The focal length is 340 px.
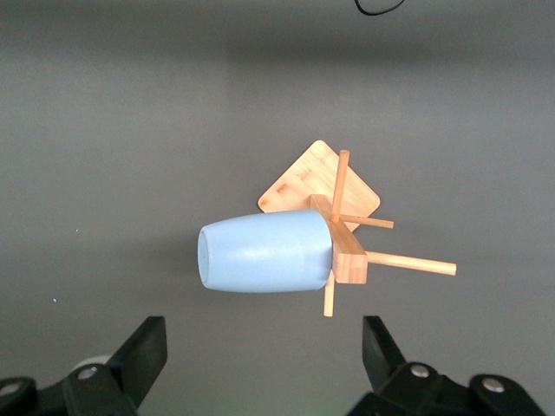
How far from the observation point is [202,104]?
1.924ft

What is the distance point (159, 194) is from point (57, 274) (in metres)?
0.262

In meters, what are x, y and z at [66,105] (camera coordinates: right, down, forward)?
(-0.380, -0.185, 0.592)

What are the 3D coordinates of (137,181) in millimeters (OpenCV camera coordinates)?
(-261, -51, 612)

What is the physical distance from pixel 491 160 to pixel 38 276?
876 millimetres

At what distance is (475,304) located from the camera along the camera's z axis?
0.639m

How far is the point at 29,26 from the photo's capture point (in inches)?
22.47

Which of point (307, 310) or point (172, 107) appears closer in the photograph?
point (172, 107)

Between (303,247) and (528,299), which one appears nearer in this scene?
(303,247)

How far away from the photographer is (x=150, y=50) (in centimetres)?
57.3

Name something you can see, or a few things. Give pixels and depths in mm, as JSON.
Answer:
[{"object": "cup", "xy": [264, 251], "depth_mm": 270}]

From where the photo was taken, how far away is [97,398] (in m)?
0.089

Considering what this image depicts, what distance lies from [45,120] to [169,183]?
0.247m

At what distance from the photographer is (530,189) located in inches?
23.56

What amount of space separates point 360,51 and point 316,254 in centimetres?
43.2

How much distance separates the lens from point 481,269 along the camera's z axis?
0.627 metres

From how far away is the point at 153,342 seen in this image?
0.138 metres

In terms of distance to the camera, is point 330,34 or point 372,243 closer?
point 330,34
